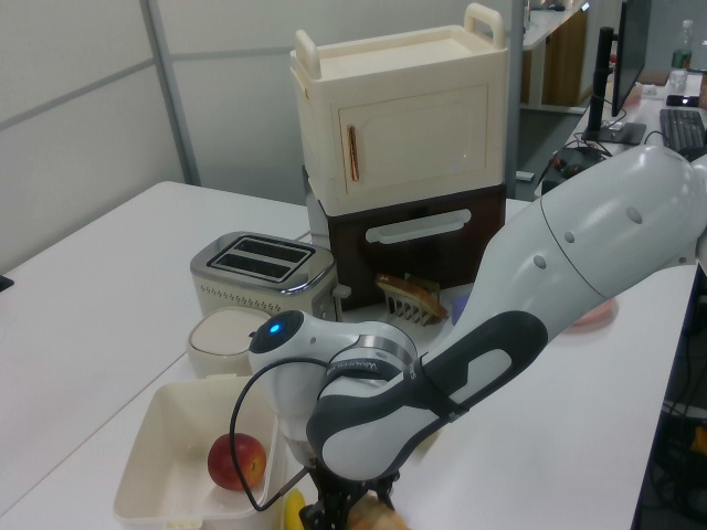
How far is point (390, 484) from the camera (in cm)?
88.8
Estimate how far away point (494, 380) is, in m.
0.587
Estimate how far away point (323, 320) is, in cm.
72.7
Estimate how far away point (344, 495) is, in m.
0.833
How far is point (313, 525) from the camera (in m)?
0.812
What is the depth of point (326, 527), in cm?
85.8
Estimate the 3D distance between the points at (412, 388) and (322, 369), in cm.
15.0
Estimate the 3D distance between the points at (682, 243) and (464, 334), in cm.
19.0
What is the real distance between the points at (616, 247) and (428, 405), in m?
0.210
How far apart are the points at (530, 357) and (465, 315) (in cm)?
6.6
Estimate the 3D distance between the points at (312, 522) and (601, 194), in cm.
51.7
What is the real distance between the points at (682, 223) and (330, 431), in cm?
34.9
